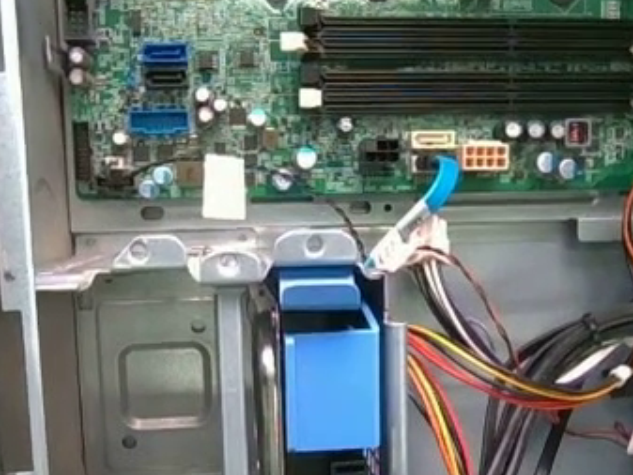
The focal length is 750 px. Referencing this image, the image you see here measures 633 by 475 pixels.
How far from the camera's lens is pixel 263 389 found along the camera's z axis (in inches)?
6.38

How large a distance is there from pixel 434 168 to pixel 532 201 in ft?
0.168

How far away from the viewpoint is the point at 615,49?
308mm

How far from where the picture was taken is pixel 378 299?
16.9cm

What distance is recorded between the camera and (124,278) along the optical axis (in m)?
0.305

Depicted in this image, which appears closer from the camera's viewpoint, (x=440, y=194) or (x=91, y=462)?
(x=440, y=194)

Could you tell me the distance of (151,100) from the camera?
0.291m

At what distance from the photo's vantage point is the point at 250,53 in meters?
0.293

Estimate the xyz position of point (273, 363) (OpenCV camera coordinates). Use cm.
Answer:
(-0.9, 2.7, 15.8)

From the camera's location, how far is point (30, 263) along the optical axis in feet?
0.466

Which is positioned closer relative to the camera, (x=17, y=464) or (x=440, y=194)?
(x=17, y=464)

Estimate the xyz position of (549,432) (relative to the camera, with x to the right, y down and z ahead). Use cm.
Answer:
(10.5, 8.8, 32.7)

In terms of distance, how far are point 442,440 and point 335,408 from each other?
0.355 ft

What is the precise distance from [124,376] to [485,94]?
0.187 metres

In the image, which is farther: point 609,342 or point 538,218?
point 538,218

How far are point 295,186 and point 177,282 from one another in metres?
0.063

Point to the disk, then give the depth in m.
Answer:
(333,380), 0.157 m

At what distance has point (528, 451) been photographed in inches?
12.83
